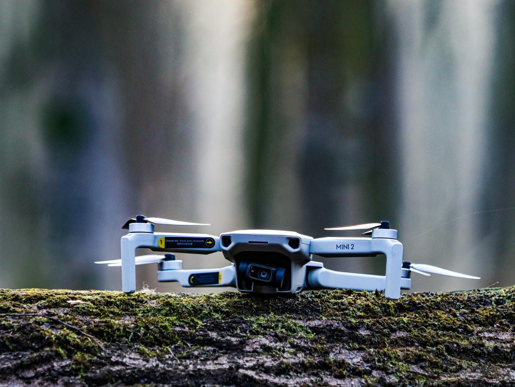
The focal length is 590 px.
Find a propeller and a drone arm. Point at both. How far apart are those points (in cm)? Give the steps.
Propeller: pixel (161, 222), depth: about 44.8 cm
Drone arm: pixel (349, 281), depth: about 43.4 cm
Difference in the image plane: about 14.8 cm
Depth difference = 44.8 - 43.4 = 1.4 cm
Distance = sqrt(difference in the image plane^2 + depth difference^2) = sqrt(14.8^2 + 1.4^2) = 14.9 cm
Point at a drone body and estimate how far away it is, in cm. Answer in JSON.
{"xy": [270, 259], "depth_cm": 42.2}
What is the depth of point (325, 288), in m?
0.446
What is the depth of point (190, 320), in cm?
38.2
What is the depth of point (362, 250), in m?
0.407
